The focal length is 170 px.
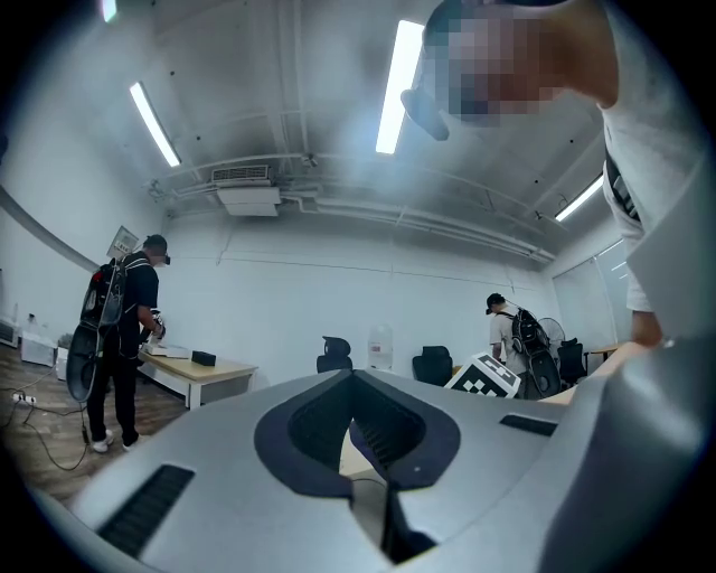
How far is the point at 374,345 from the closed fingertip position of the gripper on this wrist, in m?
1.80

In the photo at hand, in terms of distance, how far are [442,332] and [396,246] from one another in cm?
144.6

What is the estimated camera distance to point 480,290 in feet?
7.96

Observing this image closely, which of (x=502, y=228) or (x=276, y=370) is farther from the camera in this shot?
(x=502, y=228)

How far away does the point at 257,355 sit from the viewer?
1.82 metres

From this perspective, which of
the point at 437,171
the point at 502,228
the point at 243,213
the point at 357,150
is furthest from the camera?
the point at 502,228

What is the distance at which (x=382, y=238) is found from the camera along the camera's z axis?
2582 millimetres

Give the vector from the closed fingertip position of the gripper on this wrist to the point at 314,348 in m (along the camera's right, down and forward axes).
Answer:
(-0.507, 0.697, 1.821)

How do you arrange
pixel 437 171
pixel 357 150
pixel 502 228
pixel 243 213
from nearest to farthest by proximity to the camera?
pixel 437 171
pixel 357 150
pixel 243 213
pixel 502 228

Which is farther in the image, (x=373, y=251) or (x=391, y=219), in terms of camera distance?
(x=373, y=251)

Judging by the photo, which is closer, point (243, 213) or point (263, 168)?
point (263, 168)

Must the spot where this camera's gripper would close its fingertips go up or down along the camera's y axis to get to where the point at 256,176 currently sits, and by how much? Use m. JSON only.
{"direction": "up", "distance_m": 1.439}

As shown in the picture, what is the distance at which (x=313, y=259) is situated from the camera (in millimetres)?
2360

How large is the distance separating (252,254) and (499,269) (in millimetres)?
4363

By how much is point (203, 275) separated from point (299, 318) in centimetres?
176.3

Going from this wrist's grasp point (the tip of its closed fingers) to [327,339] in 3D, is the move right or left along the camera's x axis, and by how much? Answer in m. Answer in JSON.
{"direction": "left", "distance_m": 0.225}

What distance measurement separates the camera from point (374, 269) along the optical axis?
237.6cm

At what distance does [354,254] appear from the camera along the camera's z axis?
243.7 cm

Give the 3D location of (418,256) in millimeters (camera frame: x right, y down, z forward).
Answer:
(983, -468, 2525)

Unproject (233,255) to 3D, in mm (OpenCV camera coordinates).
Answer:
(-1919, -483, 2264)

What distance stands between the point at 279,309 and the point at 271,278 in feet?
1.56

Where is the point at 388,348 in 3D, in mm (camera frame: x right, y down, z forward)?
(357, 685, 1770)

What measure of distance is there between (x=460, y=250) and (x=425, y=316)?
1473 mm

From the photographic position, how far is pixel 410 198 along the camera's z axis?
260.2 cm

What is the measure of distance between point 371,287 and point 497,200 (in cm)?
307.3

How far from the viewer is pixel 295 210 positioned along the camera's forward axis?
2.55 m

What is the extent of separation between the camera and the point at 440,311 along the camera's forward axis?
2.23 metres
